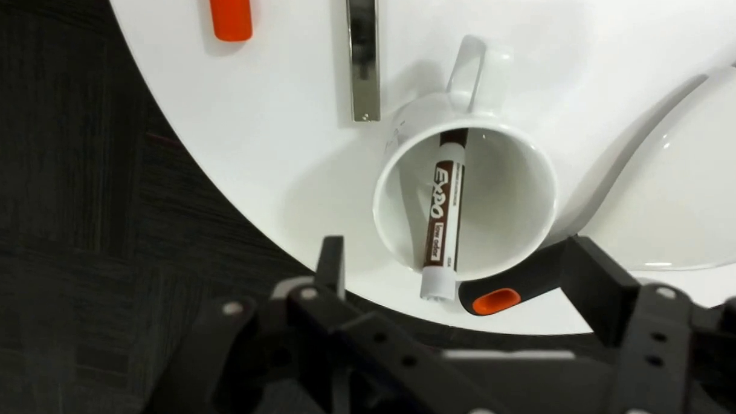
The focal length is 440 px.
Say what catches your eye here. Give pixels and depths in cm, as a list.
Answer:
- white mug (511, 197): 26.3 cm
- brush (539, 275): 32.9 cm
- silver bar (365, 58): 25.6 cm
- orange handle (229, 13): 24.2 cm
- table (282, 77): 27.7 cm
- marker (446, 204): 22.3 cm

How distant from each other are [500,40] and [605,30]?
6.3cm

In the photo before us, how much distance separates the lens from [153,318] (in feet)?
4.515

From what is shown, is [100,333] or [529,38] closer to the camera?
[529,38]

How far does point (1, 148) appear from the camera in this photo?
1.100 m

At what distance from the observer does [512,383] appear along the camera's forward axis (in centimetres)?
8.8

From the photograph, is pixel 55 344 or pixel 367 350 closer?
pixel 367 350

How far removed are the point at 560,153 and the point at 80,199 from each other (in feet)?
4.050

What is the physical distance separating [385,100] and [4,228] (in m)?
1.374

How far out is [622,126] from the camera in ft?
0.970

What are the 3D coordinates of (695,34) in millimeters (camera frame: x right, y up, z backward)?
(197, 104, -266)

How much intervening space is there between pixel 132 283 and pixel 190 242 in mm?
253

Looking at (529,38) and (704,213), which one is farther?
(704,213)

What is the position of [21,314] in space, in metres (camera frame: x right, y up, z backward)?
(-1.068, -0.332, -1.377)

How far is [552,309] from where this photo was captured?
373 millimetres

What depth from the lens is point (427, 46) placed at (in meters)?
0.269

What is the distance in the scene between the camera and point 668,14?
0.856 ft

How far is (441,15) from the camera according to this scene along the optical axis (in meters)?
0.260
